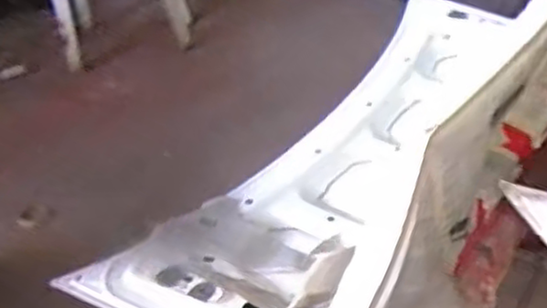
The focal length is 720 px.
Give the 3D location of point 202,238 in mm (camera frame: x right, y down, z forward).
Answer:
(-123, 150, 1269)

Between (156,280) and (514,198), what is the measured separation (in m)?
0.59

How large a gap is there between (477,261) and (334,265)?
312mm

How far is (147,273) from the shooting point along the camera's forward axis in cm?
121.4

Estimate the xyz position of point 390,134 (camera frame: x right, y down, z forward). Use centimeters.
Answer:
(26.0, -4.2, 159.4)

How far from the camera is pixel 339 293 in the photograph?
1065 mm

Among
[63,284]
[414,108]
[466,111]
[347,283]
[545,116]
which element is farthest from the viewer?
[414,108]

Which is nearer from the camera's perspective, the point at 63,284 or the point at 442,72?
the point at 63,284

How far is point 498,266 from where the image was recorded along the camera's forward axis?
125.0 cm

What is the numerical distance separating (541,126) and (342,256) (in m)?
0.57

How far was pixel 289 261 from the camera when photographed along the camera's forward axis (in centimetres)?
124.2

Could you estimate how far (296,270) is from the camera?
1.19 m

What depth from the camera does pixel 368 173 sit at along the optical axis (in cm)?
150.7

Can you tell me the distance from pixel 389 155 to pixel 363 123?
0.11 metres

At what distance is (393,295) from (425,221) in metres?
0.11

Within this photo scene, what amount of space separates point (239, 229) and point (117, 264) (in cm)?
22.1

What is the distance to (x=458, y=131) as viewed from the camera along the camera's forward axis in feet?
3.00

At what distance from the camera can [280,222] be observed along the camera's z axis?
1.38 m

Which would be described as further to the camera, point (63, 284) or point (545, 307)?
point (545, 307)

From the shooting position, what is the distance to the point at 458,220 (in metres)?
1.04

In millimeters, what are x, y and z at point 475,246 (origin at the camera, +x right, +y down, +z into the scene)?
(353, 161, 1230)

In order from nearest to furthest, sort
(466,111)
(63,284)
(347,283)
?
(466,111) < (347,283) < (63,284)

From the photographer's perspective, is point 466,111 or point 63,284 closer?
point 466,111
